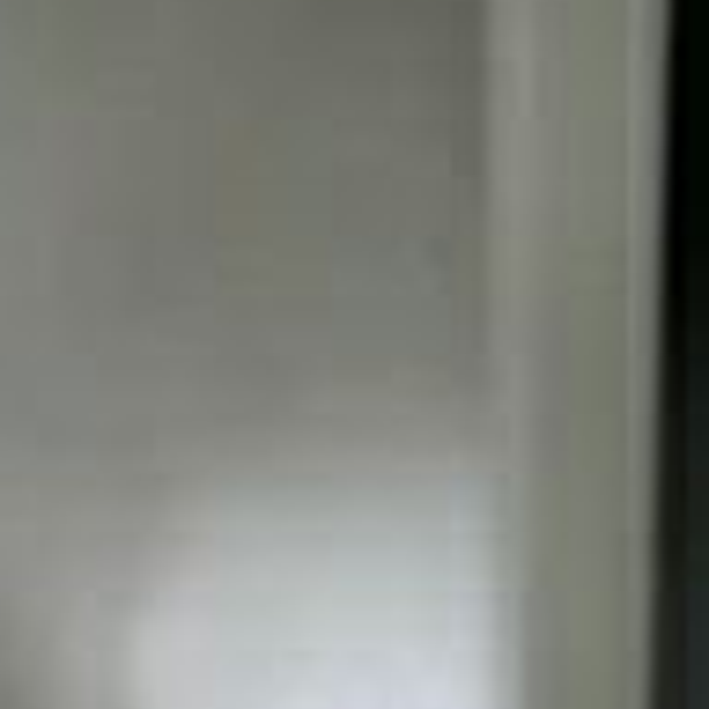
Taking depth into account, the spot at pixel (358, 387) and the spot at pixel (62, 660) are 27 millimetres apart.
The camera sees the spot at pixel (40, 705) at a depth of 96 millimetres.
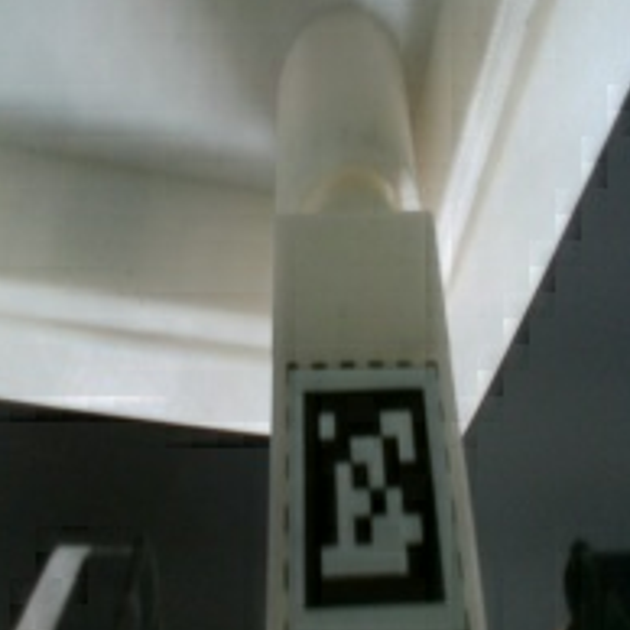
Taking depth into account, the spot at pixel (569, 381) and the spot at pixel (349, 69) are 129 millimetres apart.
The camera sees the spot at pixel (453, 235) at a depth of 115 millimetres.
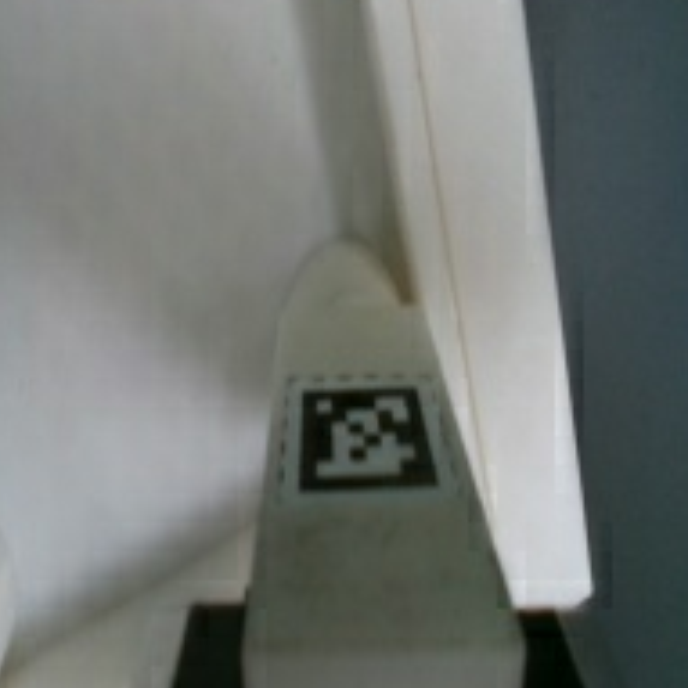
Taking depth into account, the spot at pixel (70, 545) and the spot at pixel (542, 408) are 126 millimetres apart.
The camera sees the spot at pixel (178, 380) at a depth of 150 millimetres.
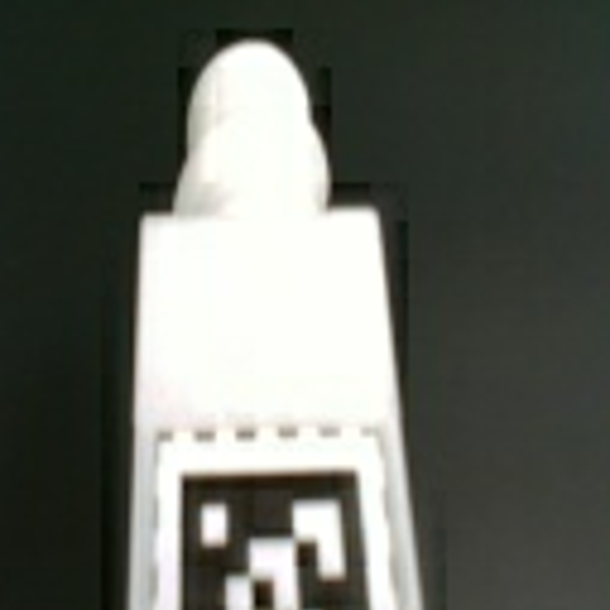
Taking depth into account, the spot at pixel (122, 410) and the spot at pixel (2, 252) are 46 millimetres apart.
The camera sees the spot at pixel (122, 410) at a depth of 186 millimetres.
